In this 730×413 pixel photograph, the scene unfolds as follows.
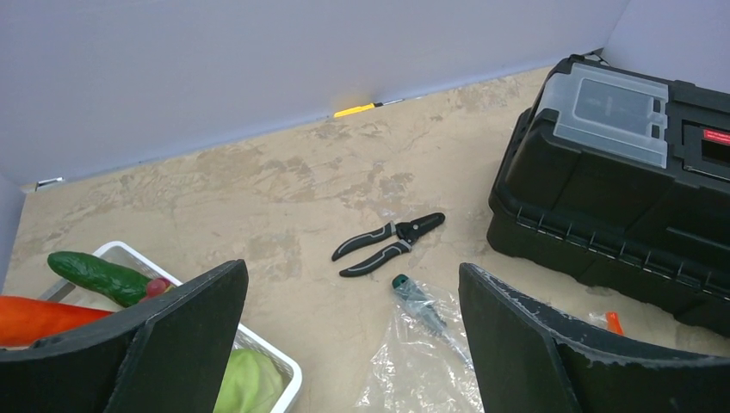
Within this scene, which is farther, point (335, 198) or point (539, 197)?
point (335, 198)

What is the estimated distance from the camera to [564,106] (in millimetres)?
390

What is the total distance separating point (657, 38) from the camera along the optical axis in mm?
733

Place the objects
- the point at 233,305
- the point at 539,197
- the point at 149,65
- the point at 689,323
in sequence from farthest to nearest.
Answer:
the point at 149,65, the point at 689,323, the point at 539,197, the point at 233,305

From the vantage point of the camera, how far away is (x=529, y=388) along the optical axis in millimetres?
83

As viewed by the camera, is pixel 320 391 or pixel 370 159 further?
pixel 370 159

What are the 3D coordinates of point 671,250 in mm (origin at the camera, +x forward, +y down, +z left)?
(376, 44, -309)

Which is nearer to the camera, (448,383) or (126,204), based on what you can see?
(448,383)

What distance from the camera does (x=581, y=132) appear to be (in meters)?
0.367

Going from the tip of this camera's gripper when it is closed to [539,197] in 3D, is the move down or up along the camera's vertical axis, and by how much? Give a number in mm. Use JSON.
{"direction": "up", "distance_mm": 36}

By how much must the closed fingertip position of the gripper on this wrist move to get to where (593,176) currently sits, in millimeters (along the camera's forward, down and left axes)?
(217, -56, -229)

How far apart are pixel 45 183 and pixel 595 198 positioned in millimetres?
812

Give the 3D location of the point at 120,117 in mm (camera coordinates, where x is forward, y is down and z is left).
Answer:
(583, -144, 395)

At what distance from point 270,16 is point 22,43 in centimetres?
31.3

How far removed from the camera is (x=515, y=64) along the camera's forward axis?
0.788 metres

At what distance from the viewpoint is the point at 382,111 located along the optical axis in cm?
70.7

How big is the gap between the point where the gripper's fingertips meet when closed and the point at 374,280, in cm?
35.9

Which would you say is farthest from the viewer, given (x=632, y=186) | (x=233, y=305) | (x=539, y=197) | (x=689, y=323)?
(x=689, y=323)

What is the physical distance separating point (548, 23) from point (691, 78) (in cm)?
28.3

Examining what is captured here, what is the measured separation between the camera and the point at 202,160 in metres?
0.636

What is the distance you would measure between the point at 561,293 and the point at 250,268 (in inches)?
16.49

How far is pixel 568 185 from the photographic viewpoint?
0.382 meters

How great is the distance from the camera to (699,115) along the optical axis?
38.2cm

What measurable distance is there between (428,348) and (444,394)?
52 mm

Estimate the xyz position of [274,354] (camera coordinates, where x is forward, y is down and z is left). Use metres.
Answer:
(0.367, 0.146, 0.095)

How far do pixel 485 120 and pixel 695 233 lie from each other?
0.396 metres

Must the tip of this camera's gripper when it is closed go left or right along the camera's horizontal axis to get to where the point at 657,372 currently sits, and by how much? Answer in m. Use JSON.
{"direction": "right", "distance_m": 0.044}
